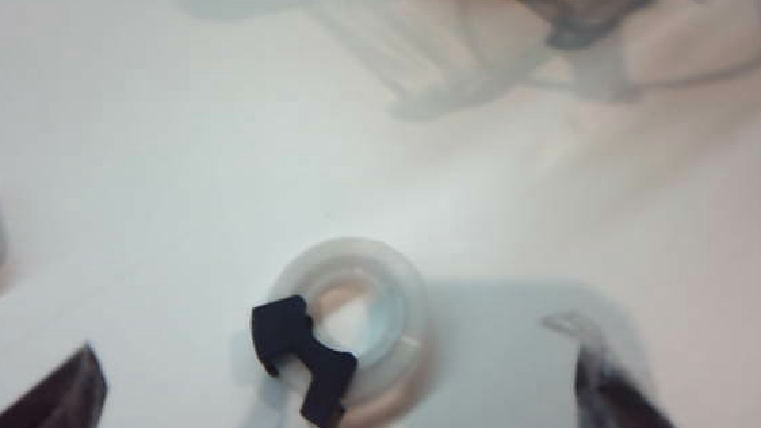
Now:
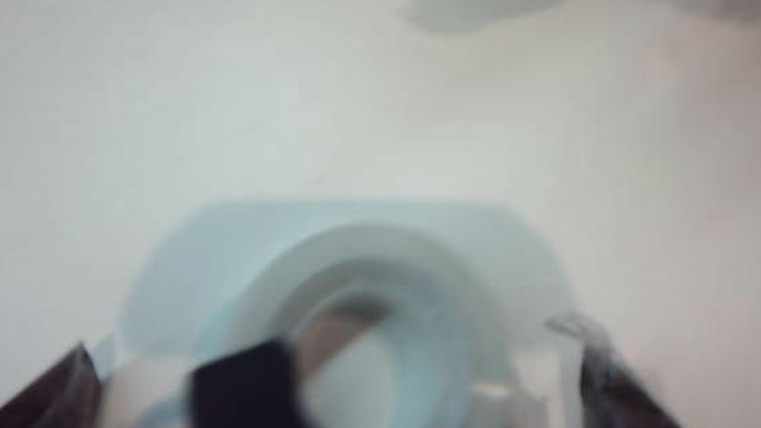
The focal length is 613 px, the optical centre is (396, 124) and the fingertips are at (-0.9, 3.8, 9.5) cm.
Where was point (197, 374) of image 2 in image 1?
[255, 309]
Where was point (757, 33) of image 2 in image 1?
[638, 111]
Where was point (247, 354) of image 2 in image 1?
[281, 301]
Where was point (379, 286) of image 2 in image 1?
[358, 272]
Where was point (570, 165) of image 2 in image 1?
[494, 204]
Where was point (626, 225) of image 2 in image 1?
[527, 241]
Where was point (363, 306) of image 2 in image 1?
[351, 284]
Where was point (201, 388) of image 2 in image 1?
[257, 316]
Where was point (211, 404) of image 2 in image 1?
[263, 324]
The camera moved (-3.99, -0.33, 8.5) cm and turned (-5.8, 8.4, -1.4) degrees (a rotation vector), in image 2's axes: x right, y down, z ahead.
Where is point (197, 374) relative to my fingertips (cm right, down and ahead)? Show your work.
Match in image 1: (255, 309)
Lens distortion: small
With the camera's turn undone = (255, 309) rotated by (5.8, -8.4, 1.4) degrees = (157, 245)
Disparity in y = 245 - 374 = -129 px
Pixels from centre = 245 - 124 = 121 px
Depth = (focal length * move down - pixels from centre * move ahead) / disparity = (613 * (-0.33) - 121 * 8.5) / (-129) = (-202.29 - 1028.5) / (-129) = -1230.79 / (-129) = 9.5 cm
Right of the camera = (x - centre x) * depth / focal length = (197 - 396) * 9.5 / 613 = -3.1 cm
Down from the camera = (y - centre y) * depth / focal length = (374 - 124) * 9.5 / 613 = 3.9 cm
From the fingertips = (right, down, depth) - fingertips = (-3.1, 3.9, 9.5) - (-0.9, 3.8, 9.5) = (-2.2, 0.1, 0.0) cm
Between the fingers? maybe
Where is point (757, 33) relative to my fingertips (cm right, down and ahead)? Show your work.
Match in image 1: (638, 111)
Lens distortion: small
With the camera's turn undone = (638, 111) rotated by (5.8, -8.4, 1.4) degrees = (541, 55)
Disparity in x = 541 - 757 = -216 px
Pixels from centre = 541 - 396 = 145 px
Depth = (focal length * move right - pixels from centre * move ahead) / disparity = (613 * (-3.99) - 145 * 8.5) / (-216) = (-2445.87 - 1232.5) / (-216) = -3678.37 / (-216) = 17.0 cm
Right of the camera = (x - centre x) * depth / focal length = (757 - 396) * 17.0 / 613 = 10.0 cm
Down from the camera = (y - centre y) * depth / focal length = (33 - 124) * 17.0 / 613 = -2.5 cm
From the fingertips = (right, down, depth) - fingertips = (10.0, -2.5, 17.0) - (-0.9, 3.8, 9.5) = (10.9, -6.3, 7.5) cm
Between the fingers? no
